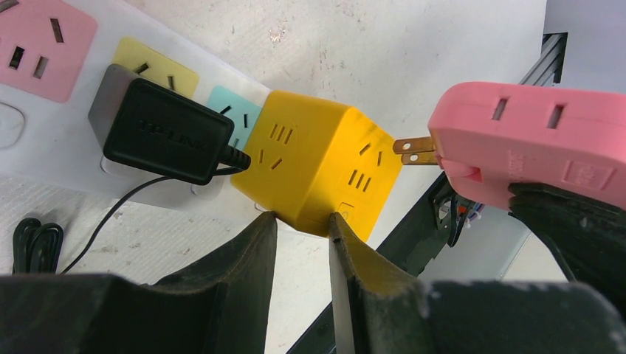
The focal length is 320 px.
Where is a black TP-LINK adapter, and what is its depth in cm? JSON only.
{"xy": [162, 134], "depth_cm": 9.7}
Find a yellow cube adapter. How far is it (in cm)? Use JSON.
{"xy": [322, 171], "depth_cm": 13.6}
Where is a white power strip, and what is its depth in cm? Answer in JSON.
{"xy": [51, 151], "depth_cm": 12.0}
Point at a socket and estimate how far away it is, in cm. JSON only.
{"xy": [46, 29], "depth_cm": 10.8}
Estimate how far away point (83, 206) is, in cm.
15.9
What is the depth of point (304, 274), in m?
0.29
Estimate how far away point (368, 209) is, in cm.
16.1
